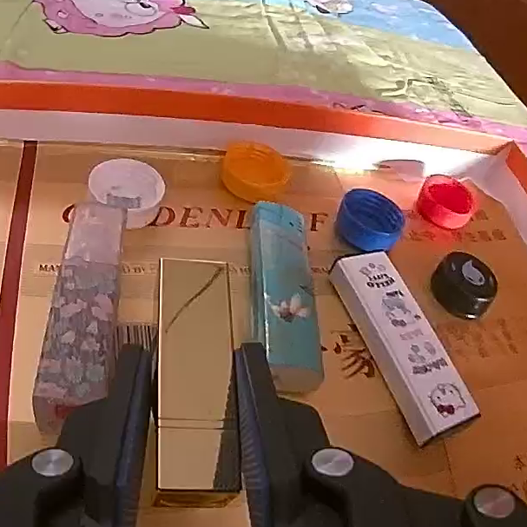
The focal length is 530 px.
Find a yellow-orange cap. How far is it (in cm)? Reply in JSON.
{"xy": [253, 169], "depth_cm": 23.4}
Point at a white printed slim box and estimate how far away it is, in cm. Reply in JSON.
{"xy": [404, 350], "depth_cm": 17.2}
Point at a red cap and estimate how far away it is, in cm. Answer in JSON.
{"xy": [444, 202], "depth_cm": 25.4}
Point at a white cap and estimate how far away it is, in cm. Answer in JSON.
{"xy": [126, 185], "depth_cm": 20.9}
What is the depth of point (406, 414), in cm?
16.3
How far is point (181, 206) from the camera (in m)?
0.22
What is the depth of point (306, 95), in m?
0.32
